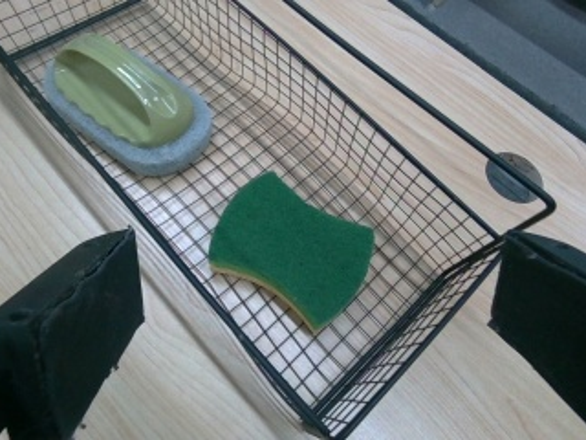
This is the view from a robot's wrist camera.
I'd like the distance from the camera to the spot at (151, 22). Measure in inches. 14.2 inches.
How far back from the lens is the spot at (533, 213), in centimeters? 32.4 centimeters.
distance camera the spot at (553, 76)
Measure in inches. 49.7 inches.
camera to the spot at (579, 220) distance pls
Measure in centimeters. 32.6 centimeters.
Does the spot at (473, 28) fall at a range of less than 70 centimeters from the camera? No.
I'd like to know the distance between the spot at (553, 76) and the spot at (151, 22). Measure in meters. 1.338 meters.
